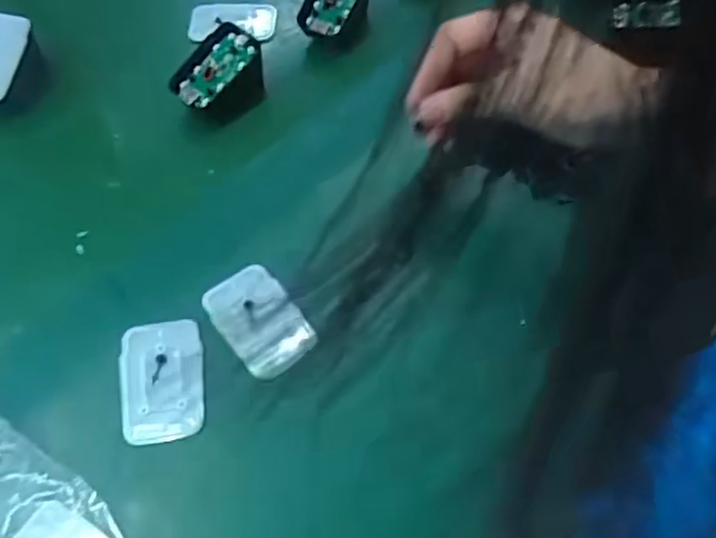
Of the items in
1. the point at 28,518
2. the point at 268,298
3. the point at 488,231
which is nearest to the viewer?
the point at 28,518

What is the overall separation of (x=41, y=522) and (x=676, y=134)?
1.384 ft

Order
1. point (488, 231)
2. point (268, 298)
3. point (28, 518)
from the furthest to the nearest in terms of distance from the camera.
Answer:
point (488, 231) > point (268, 298) > point (28, 518)

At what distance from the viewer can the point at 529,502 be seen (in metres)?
0.326

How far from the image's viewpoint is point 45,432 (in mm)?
335

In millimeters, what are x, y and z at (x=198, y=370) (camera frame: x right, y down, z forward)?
(-92, 58, 358)

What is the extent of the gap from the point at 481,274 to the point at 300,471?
0.167m

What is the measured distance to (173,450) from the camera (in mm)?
339

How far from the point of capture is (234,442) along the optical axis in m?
0.344

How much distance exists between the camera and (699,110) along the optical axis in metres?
0.379

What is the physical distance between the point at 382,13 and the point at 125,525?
0.462 metres

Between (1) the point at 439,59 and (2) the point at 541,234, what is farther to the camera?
(2) the point at 541,234

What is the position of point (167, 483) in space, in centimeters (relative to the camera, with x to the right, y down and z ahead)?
(-10.1, 11.4, 33.2)

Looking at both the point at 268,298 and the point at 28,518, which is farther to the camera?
the point at 268,298

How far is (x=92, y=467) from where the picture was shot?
1.084ft

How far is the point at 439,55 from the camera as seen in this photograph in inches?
13.94

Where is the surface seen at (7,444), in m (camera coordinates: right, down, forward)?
(-0.183, 0.091, 0.325)

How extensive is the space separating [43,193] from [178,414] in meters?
0.570

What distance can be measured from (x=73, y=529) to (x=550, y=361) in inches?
10.68

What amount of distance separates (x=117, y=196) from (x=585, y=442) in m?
0.714

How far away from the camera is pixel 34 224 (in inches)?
32.17

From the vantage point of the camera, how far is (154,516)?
1.056 ft
